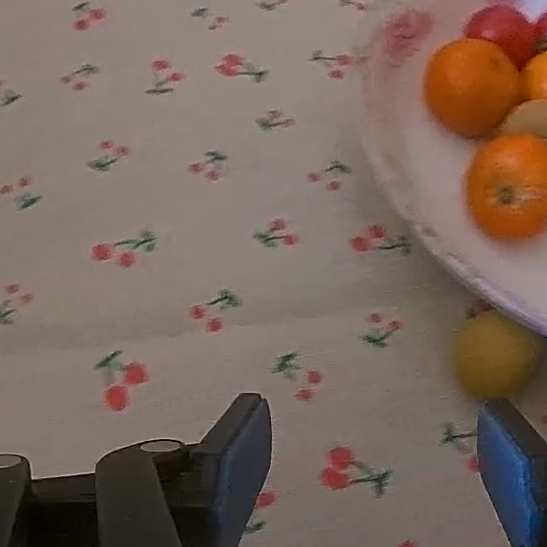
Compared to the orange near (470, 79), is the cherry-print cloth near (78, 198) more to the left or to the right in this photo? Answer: left
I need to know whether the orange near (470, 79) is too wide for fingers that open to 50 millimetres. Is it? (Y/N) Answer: N
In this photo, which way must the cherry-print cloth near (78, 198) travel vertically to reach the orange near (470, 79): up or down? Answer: up
